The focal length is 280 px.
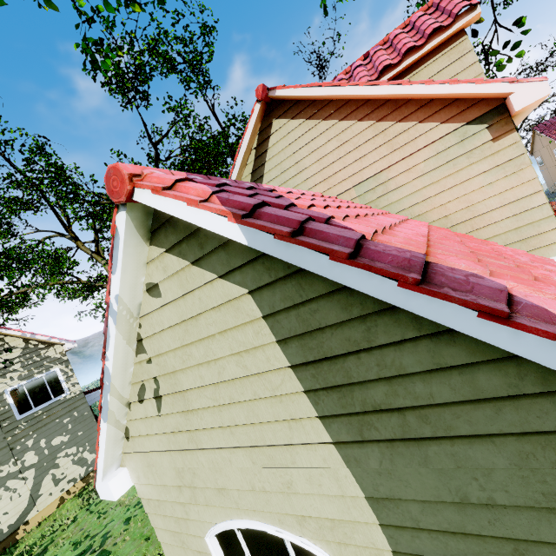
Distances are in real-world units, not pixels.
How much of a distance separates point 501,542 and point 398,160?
614cm

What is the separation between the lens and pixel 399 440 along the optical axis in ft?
7.08

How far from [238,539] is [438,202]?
6689 mm

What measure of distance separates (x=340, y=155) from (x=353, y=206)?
2.30 m

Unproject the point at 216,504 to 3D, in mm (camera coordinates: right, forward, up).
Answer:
(-753, 3416, -2781)

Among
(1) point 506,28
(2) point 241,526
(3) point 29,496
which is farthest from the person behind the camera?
(3) point 29,496

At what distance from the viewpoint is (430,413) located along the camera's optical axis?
6.56ft

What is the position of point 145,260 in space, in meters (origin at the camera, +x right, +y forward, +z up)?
(-1.47, 3.08, 0.20)

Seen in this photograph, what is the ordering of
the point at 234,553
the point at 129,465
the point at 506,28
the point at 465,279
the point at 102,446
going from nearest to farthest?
the point at 465,279
the point at 234,553
the point at 102,446
the point at 129,465
the point at 506,28

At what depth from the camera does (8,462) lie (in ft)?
36.5

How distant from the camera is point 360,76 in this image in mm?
6477

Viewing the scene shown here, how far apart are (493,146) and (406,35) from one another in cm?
333

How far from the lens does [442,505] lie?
82.0 inches

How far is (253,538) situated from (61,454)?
13960mm

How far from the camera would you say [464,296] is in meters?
1.51

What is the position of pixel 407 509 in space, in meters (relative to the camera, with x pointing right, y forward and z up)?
(1.03, 2.23, -1.85)

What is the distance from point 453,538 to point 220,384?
229 cm

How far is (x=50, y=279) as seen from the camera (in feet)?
113

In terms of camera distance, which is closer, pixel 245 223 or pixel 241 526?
pixel 245 223

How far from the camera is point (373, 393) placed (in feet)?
7.12

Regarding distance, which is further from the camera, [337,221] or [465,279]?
[337,221]

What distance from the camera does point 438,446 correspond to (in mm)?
2023
